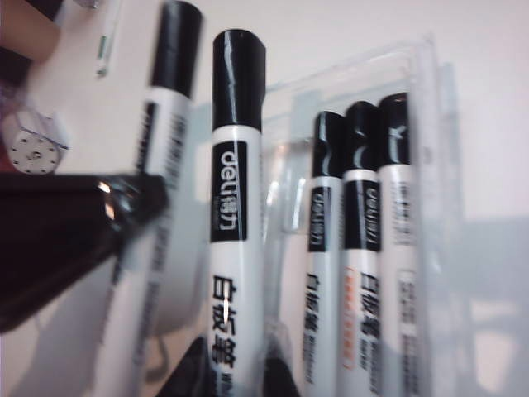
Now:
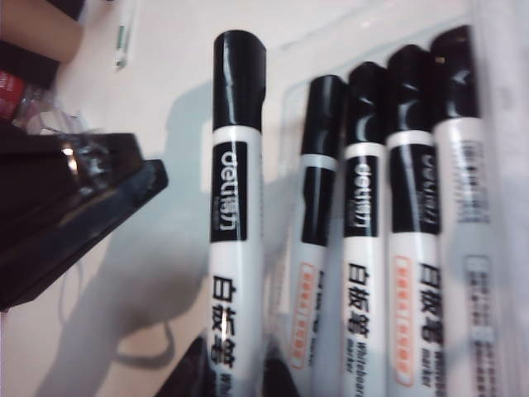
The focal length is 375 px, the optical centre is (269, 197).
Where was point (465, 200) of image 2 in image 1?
[400, 227]
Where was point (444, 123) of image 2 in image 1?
[387, 167]
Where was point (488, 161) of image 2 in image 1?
[417, 199]
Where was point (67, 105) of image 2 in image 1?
[40, 105]
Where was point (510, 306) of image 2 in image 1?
[425, 308]
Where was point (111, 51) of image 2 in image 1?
[92, 59]
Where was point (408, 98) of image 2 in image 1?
[362, 144]
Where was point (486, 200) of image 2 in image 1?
[414, 228]
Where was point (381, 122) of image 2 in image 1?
[339, 161]
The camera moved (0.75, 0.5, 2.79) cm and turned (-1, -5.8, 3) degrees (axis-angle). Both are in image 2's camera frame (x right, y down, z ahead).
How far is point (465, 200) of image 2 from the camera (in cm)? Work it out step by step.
Same point in image 1: (400, 227)
Lens distortion: small
Corrected for the turn = (400, 227) rotated by (1, 5.8, -3) degrees = (445, 213)
Parallax in x = 445 - 465 = -20 px
Pixels from centre = 445 - 269 = 176 px
Depth = (focal length · move right - pixels from centre · move ahead) / parallax = (375 · 0.75 - 176 · 2.79) / (-20) = (281.25 - 491.04) / (-20) = -209.79 / (-20) = 10.5 cm
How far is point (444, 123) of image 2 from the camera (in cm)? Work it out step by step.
Same point in image 1: (387, 167)
Lens distortion: small
Corrected for the turn = (387, 167) rotated by (1, 5.8, -3) degrees = (428, 152)
Parallax in y = 152 - 123 = 29 px
Pixels from centre = 152 - 197 = -45 px
Depth = (focal length · move down - pixels from centre · move ahead) / parallax = (375 · 0.5 - (-45) · 2.79) / 29 = (187.5 - (-125.55)) / 29 = 313.05 / 29 = 10.8 cm
